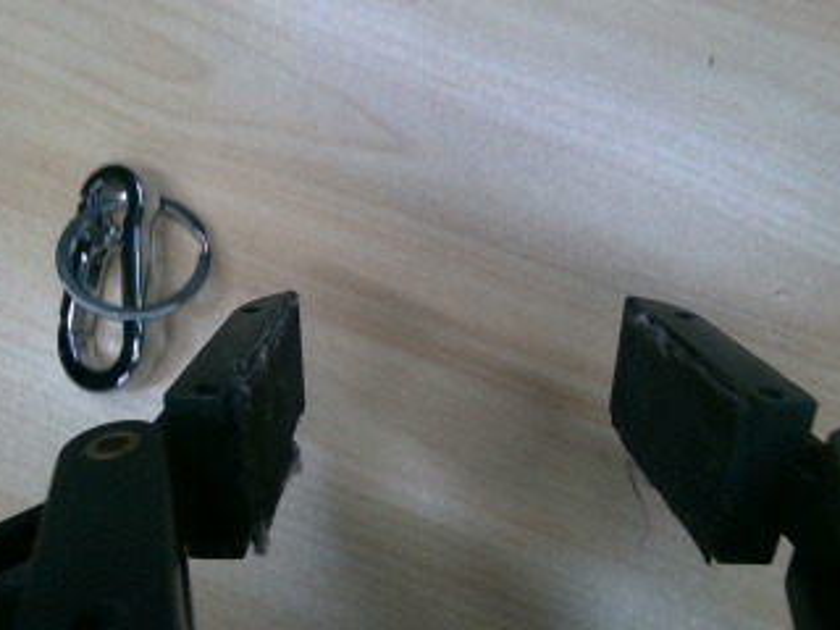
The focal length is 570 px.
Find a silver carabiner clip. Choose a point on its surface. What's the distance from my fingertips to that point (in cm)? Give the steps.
Where the fingertips would meet: at (456, 347), depth ≈ 11.2 cm
Silver carabiner clip: at (98, 237), depth ≈ 12.2 cm
Ahead = object depth - fingertip depth = 12.2 - 11.2 = 1.0 cm
Right of the fingertips ≈ -7.6 cm
Down from the fingertips ≈ -2.3 cm
Straight-line distance = sqrt(ahead^2 + right^2 + down^2) = sqrt(1.0^2 + (-7.6)^2 + (-2.3)^2) = 8.0 cm
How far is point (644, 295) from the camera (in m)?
0.120
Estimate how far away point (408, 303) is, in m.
0.123
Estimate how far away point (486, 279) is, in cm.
12.2
